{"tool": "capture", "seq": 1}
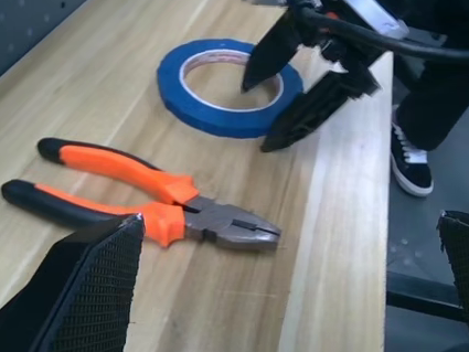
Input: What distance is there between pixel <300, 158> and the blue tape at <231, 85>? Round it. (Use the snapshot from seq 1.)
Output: 10 cm
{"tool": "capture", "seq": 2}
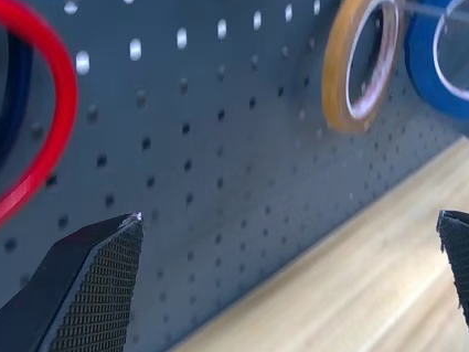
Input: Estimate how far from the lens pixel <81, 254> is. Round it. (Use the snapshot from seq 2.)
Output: 8 cm
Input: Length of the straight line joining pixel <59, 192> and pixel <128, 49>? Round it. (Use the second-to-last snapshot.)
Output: 18 cm
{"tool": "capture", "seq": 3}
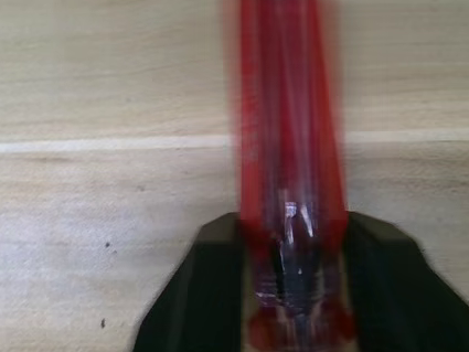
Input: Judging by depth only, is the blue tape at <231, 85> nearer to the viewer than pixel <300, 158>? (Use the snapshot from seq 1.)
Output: nope
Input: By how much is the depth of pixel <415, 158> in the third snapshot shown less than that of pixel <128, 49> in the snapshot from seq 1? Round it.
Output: 28 cm
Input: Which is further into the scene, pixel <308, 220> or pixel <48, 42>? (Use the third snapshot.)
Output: pixel <48, 42>
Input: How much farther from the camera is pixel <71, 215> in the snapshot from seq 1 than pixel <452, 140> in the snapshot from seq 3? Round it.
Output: 14 cm
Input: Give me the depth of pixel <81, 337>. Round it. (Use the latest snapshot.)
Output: 10 cm
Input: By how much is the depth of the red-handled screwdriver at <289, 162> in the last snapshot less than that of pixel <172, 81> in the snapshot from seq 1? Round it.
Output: 26 cm
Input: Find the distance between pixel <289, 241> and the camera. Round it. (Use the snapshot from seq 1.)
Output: 27 cm
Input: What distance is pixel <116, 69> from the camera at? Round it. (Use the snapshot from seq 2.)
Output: 17 cm
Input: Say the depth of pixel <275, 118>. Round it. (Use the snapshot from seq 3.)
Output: 9 cm
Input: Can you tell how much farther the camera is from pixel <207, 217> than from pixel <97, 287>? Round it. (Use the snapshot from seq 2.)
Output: 19 cm
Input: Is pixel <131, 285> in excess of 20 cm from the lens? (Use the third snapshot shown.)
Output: nope
